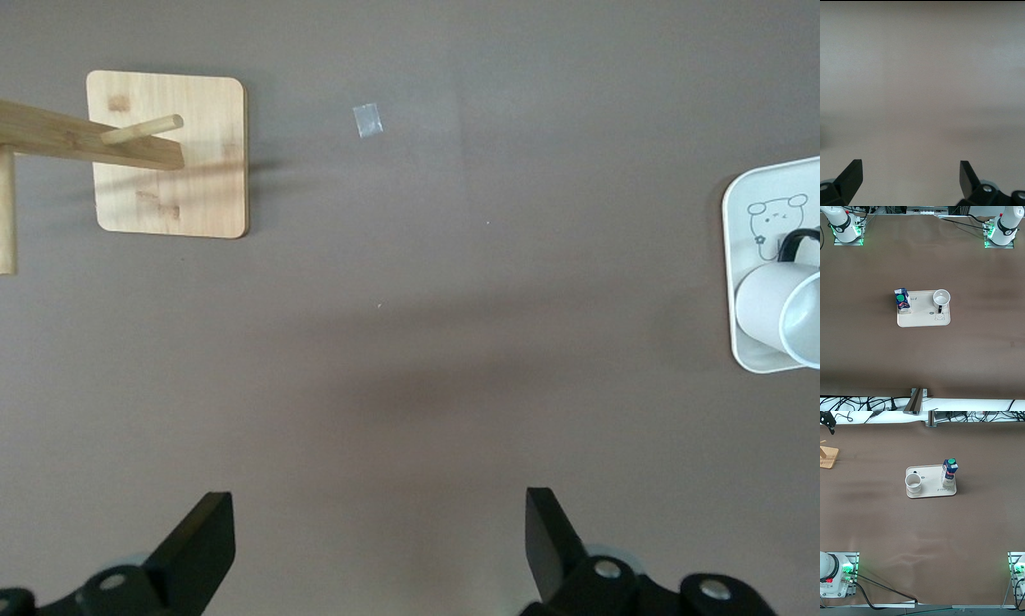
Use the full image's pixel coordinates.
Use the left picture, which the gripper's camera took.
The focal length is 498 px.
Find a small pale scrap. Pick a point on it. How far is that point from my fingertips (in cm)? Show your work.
Where the fingertips would meet: at (383, 501), depth ≈ 16.4 cm
Small pale scrap: at (369, 119), depth ≈ 50.4 cm
Ahead = object depth − fingertip depth = 50.4 − 16.4 = 34.0 cm
Right of the fingertips ≈ -3.5 cm
Down from the fingertips ≈ -25.9 cm
Straight-line distance = √(ahead² + right² + down²) = √(34.0² + (-3.5)² + (-25.9)²) = 42.9 cm
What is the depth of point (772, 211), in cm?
50.8
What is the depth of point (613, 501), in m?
0.583
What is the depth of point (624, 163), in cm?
50.4
